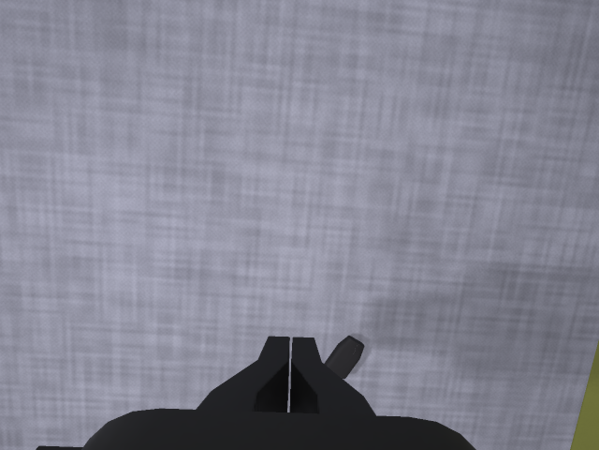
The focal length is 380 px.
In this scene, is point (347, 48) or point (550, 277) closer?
point (347, 48)

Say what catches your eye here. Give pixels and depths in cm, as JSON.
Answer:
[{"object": "plug", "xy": [345, 356], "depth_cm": 17.2}]

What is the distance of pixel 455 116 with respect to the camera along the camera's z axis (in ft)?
0.520

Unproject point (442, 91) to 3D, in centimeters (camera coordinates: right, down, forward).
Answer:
(5.8, -5.4, 15.6)

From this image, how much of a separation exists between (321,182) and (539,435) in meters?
0.169

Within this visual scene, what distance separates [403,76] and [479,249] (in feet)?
0.269

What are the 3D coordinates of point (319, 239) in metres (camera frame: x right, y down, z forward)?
(0.009, 0.006, 0.166)

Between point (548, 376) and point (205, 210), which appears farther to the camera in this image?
point (548, 376)

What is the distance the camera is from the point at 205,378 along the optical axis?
0.177 m

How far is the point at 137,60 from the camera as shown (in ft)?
0.487

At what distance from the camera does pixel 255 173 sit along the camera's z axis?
0.159 meters

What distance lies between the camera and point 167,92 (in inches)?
5.95

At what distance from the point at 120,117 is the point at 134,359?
10.6cm

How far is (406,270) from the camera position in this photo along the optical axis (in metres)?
0.171

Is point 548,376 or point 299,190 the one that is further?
point 548,376

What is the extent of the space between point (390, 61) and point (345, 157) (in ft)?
0.135

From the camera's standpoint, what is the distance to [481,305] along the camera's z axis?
0.579 ft

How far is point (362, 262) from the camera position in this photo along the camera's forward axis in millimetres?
169
